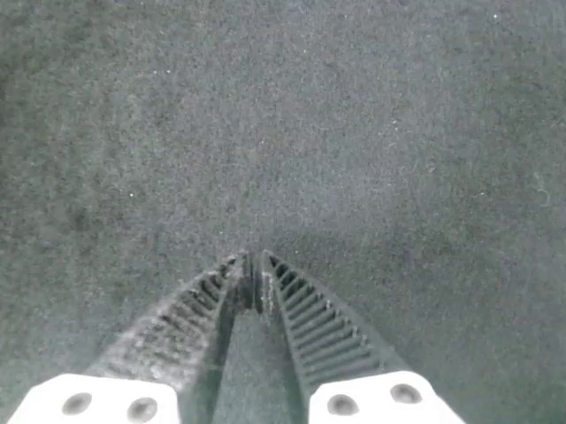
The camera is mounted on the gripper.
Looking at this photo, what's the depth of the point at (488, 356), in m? Estimated at 0.137 m.
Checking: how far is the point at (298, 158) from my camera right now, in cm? 14.7 cm or so.
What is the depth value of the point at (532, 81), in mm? It's 151 mm away.
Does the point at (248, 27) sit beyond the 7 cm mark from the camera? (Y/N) Y
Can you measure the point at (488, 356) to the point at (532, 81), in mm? Looks like 102 mm.
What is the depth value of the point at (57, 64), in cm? Maybe 14.9 cm.
